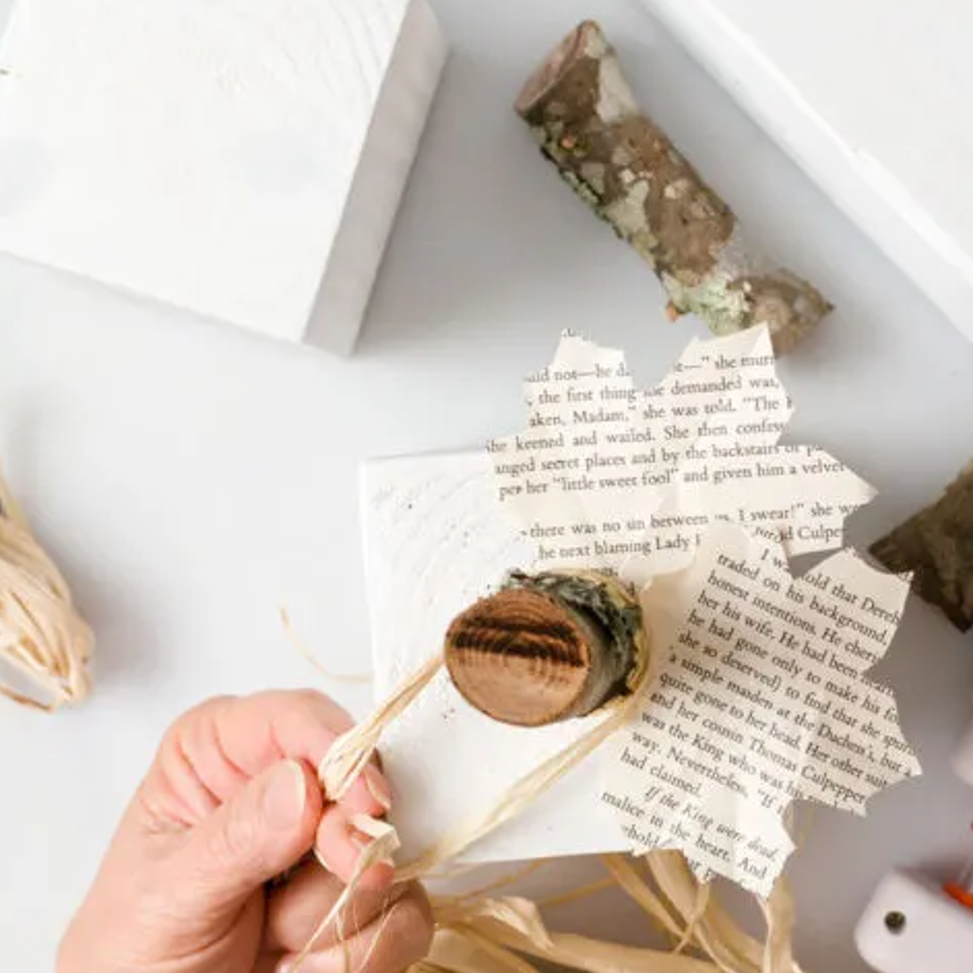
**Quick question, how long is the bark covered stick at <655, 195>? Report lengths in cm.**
8.7cm

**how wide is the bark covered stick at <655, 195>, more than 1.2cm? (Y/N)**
Y

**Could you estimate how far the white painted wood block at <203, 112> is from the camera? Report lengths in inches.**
18.8in

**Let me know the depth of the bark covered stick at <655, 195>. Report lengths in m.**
0.506m

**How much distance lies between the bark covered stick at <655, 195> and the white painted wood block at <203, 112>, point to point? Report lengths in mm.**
103mm

